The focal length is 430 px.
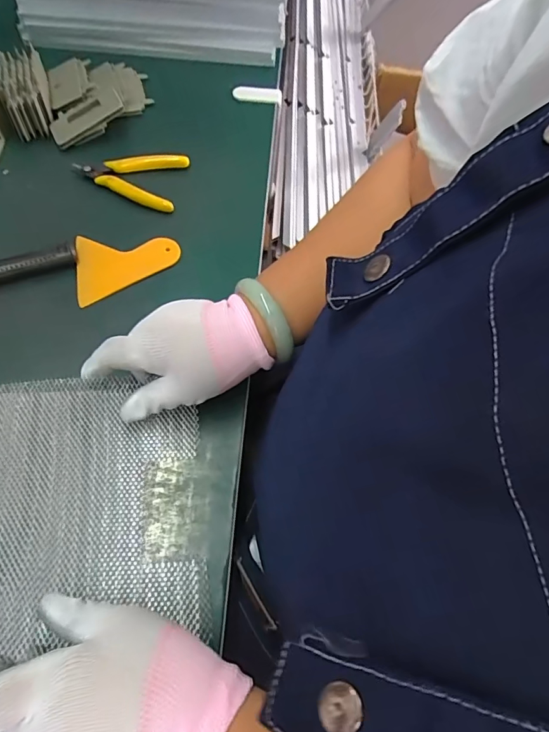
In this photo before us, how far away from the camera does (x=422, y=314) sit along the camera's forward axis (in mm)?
178

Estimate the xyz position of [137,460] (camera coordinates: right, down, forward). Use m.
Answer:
(-0.110, 0.077, 0.332)

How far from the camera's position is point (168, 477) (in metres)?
0.328

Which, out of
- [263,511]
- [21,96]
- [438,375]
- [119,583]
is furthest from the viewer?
[21,96]

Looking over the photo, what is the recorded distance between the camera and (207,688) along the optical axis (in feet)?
0.697

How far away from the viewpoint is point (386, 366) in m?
0.187

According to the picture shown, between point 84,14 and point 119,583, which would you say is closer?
point 119,583

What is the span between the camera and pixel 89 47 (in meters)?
0.571

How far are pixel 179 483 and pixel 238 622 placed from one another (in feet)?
0.404

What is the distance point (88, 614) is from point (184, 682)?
0.073 m

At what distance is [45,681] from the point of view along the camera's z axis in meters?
0.197

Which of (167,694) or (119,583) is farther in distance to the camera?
(119,583)

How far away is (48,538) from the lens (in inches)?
11.88

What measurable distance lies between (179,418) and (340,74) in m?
0.862

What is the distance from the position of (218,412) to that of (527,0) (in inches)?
11.28

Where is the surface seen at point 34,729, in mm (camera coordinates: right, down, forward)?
(-118, 178, 192)

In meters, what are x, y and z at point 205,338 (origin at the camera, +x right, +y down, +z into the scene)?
(-0.052, -0.019, 0.315)

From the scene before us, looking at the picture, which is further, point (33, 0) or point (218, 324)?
point (33, 0)

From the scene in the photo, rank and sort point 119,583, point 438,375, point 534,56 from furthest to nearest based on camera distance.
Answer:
point 119,583, point 534,56, point 438,375

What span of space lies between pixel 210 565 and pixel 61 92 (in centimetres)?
55.0

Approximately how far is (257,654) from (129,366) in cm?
23.8

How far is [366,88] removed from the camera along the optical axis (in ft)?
3.036

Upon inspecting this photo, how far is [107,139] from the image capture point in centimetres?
50.3
